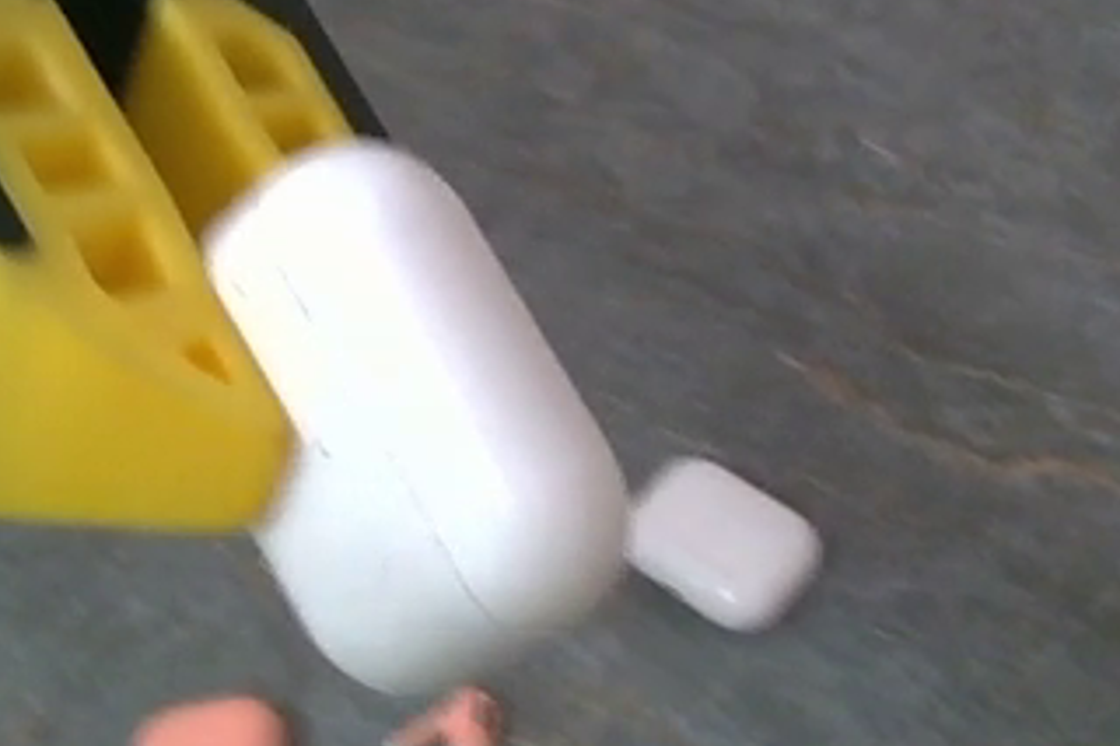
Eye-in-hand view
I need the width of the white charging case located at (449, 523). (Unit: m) Approximately 0.032 m.
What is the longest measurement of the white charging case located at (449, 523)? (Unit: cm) 5.8 cm, roughly.
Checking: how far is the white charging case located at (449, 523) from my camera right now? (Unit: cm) I'd estimate 14.0 cm.
